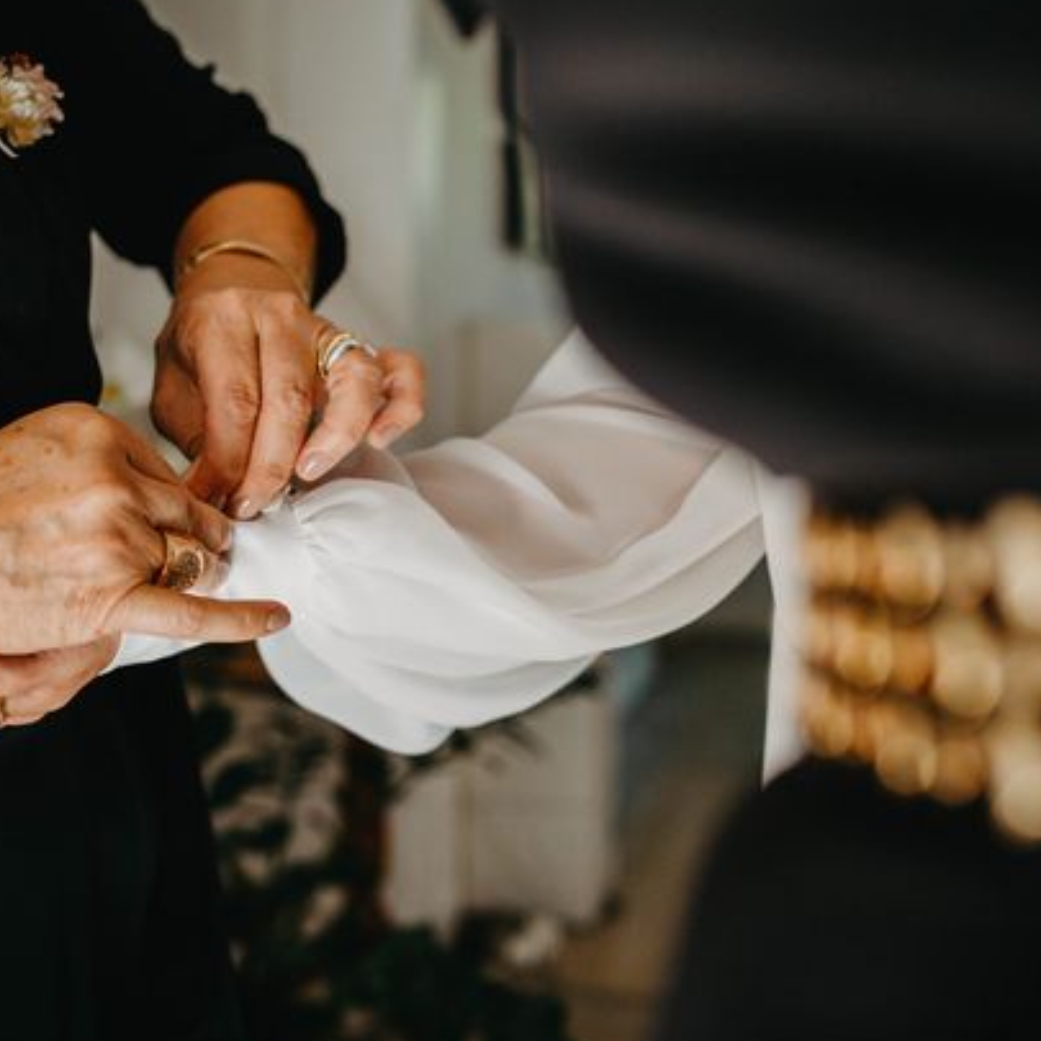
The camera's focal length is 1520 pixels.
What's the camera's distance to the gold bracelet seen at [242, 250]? Approximately 76.4 cm
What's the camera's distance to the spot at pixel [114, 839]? Approximately 75.9 cm
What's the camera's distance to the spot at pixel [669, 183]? Approximately 32.7 cm
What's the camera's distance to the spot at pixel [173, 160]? Approximately 82.0 cm
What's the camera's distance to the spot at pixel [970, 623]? Approximately 32.7 cm
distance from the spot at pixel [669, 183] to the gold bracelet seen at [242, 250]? Approximately 47.8 cm
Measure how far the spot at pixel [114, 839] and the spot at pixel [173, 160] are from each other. Approximately 35.7 cm
